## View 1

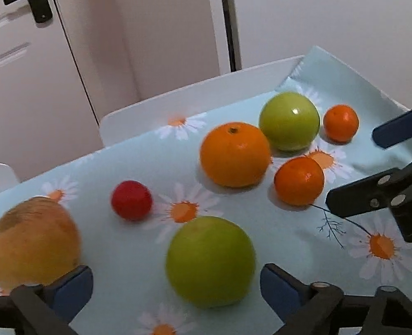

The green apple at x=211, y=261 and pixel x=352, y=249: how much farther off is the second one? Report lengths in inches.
1.6

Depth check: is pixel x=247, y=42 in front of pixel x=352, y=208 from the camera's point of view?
no

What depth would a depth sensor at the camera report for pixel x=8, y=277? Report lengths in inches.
6.1

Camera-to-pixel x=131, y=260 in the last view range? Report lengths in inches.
8.4

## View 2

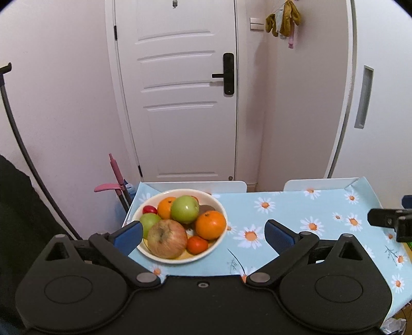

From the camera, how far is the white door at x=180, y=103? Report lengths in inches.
47.9

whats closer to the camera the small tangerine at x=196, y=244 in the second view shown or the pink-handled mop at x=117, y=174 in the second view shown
small tangerine

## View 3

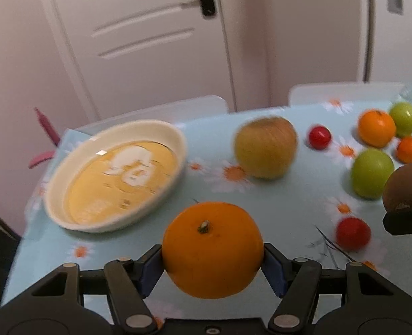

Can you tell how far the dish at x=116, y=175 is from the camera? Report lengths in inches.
13.1

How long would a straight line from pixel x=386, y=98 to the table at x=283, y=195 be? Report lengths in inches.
13.0

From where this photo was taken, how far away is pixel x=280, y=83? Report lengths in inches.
41.5

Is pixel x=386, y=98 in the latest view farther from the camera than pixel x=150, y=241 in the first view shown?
yes

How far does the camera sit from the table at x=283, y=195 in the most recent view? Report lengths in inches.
10.4

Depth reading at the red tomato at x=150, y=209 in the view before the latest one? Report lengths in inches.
16.2

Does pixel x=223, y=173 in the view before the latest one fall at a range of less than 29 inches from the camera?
no

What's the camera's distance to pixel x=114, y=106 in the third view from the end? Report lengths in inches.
48.1

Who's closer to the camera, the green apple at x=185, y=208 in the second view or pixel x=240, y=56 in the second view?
green apple at x=185, y=208 in the second view

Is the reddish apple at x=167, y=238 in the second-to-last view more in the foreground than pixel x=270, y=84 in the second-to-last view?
yes

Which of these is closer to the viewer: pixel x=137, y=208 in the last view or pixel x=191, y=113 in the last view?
pixel x=137, y=208 in the last view

